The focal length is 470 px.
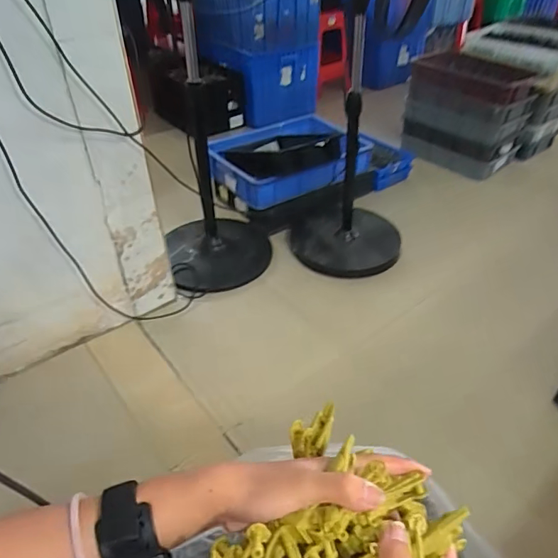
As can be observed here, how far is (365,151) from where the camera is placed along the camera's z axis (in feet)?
6.222

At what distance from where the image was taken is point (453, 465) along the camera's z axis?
1076 mm

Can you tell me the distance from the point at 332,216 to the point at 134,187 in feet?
2.767

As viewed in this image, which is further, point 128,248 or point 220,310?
point 220,310

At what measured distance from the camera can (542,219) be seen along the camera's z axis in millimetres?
1888

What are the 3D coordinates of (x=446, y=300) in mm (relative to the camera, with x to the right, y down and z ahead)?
(571, 71, 1554)

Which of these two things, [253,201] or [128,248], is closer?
[128,248]

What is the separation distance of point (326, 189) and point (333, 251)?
0.922ft

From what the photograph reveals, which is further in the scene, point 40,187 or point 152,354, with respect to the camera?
point 152,354

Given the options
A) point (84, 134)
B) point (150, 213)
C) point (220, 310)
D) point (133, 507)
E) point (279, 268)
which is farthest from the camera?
point (279, 268)

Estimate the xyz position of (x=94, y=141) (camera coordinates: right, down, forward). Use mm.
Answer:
(-422, -320, 1112)

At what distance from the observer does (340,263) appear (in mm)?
1646

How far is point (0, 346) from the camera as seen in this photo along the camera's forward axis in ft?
4.220

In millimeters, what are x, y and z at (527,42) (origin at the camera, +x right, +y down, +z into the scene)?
(1238, -1175, 2220)

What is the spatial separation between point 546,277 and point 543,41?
1.279m

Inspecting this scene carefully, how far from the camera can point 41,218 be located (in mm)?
1124

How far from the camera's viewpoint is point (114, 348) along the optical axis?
4.565 ft

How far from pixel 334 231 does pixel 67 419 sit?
103.1 centimetres

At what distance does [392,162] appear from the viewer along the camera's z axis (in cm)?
204.1

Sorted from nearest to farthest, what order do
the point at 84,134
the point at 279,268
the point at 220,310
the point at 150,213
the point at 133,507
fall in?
the point at 133,507, the point at 84,134, the point at 150,213, the point at 220,310, the point at 279,268

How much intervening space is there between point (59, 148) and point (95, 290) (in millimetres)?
396

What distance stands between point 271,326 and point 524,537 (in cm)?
81.4

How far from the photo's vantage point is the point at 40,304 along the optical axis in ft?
4.118
